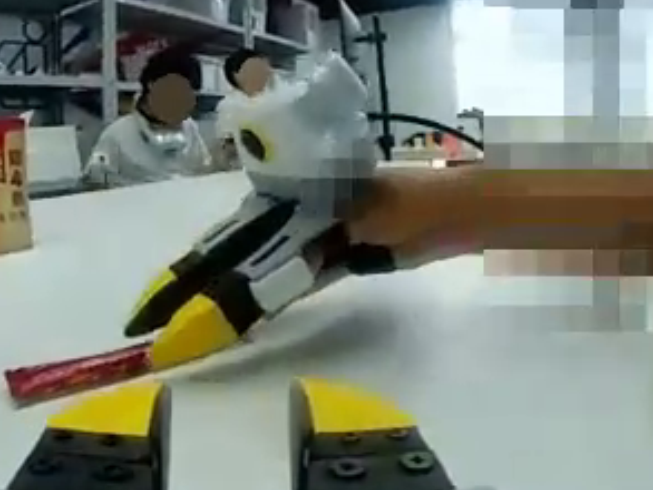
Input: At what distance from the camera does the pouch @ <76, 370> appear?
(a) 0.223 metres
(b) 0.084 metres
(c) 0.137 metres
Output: a
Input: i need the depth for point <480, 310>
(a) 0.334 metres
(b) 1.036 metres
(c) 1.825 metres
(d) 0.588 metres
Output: a
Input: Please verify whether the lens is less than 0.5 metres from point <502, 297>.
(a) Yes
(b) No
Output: a
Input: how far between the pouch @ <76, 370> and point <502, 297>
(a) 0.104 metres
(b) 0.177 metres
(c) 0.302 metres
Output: c
